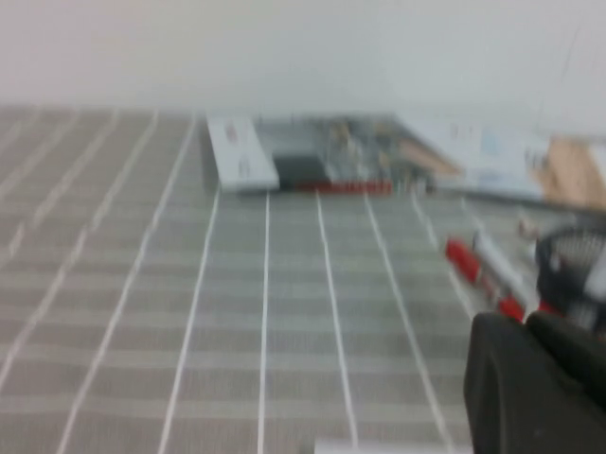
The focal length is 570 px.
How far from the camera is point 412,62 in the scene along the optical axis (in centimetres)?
72.7

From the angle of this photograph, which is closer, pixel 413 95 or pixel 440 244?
pixel 440 244

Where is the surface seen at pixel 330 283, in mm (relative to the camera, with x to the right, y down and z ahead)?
(25, 36, 418)

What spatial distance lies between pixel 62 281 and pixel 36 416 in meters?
0.125

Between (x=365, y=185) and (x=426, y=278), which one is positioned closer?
(x=426, y=278)

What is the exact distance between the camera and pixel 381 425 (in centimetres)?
30.4

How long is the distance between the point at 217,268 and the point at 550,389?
1.175ft

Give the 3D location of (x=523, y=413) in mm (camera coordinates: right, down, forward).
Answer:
(29, 23, 74)

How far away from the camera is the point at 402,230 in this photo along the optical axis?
0.497 metres

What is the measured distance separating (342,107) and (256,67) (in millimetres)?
123

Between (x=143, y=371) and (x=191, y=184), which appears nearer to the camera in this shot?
(x=143, y=371)

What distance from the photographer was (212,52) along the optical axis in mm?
696

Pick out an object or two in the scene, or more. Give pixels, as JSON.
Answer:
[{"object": "holder", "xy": [576, 270]}]

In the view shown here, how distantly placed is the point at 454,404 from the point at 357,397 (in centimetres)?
5.4

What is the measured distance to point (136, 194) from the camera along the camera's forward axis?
0.526 metres

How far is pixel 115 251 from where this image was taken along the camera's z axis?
0.439 meters

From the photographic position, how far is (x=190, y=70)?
70.5cm

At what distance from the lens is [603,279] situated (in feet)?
0.955
